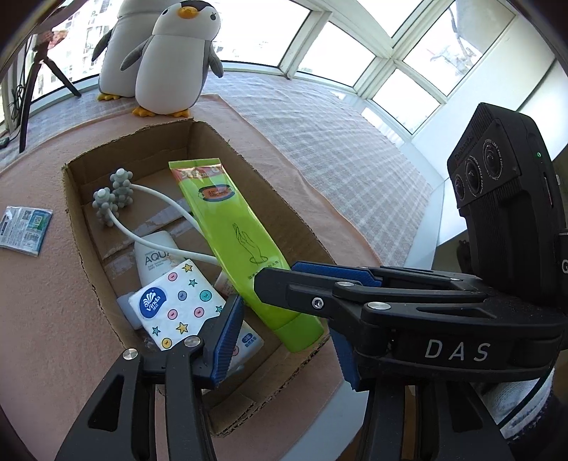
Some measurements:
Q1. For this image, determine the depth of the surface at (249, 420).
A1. Looks like 0.144m.

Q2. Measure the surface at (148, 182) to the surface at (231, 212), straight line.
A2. 0.162m or so.

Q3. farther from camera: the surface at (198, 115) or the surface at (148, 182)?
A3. That would be the surface at (198, 115).

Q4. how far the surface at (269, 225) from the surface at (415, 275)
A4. Around 0.148m.

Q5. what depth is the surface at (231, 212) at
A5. I'd estimate 0.128m.

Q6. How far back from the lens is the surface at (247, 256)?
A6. I'd estimate 0.122m.

